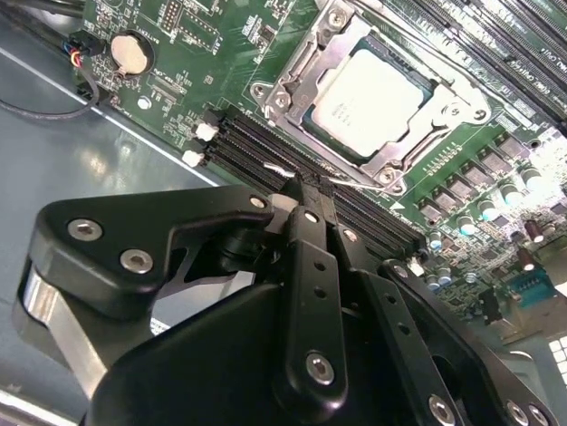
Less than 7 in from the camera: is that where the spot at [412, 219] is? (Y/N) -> N
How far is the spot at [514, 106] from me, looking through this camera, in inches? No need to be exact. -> 6 in
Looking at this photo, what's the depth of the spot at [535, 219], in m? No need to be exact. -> 0.20 m
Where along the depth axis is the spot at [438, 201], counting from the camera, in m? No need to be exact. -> 0.20 m
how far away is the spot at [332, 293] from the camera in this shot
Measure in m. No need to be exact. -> 0.08 m
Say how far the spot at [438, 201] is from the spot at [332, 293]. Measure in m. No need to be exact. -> 0.14 m
